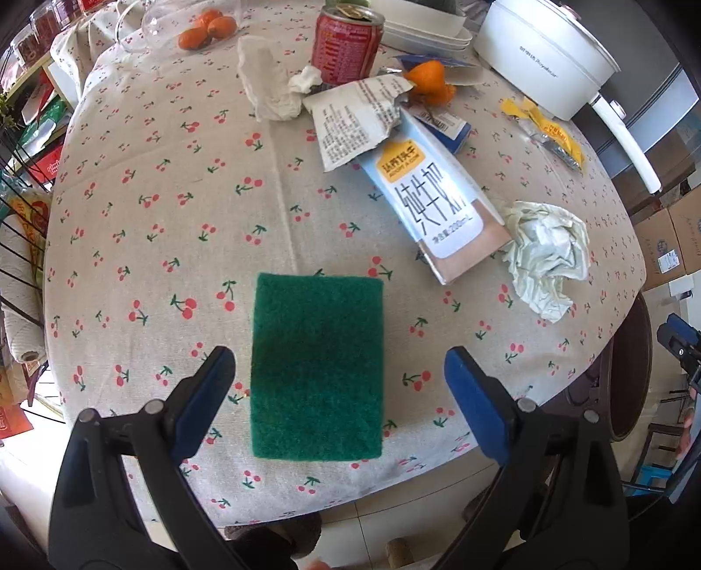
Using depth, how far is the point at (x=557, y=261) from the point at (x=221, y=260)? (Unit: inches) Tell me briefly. Roughly 8.1 in in a straight line.
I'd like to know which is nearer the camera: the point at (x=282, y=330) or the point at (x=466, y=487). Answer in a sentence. It's the point at (x=282, y=330).
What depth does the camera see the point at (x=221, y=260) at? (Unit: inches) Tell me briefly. About 5.9 in.
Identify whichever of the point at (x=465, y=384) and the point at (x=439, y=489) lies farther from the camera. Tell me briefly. Looks like the point at (x=439, y=489).
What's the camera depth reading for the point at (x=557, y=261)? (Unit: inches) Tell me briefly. Approximately 4.9 in.
